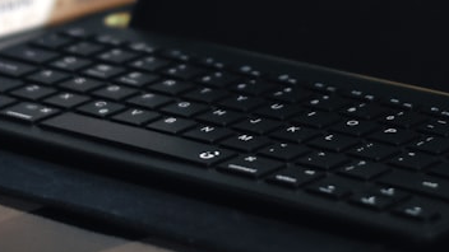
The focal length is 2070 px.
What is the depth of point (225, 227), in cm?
73.6
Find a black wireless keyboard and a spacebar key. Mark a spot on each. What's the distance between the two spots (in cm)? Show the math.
Black wireless keyboard: at (262, 127), depth ~ 80.1 cm
Spacebar key: at (138, 138), depth ~ 79.2 cm
Offset across the image ~ 4.8 cm
Depth offset = 80.1 - 79.2 = 0.9 cm
Distance = sqrt(offset across the image**2 + depth offset**2) = sqrt(4.8**2 + 0.9**2) = 4.9 cm
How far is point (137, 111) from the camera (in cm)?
82.1
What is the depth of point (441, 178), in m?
0.753
